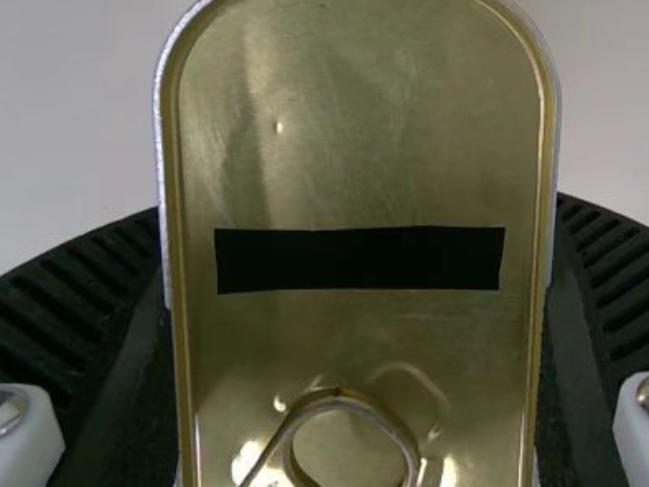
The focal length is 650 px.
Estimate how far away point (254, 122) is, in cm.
9.1
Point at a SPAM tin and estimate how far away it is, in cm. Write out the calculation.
Pixel: (359, 135)
Edges: (163, 266), (550, 266)
Size in pixels = 550 − 163 = 387 px
True size ≈ 5.4 cm
Distance from the camera = focal length × true size ÷ size in pixels = 650 × 5.4 ÷ 387 = 9.1 cm
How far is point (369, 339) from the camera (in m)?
0.09
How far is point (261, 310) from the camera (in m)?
0.09
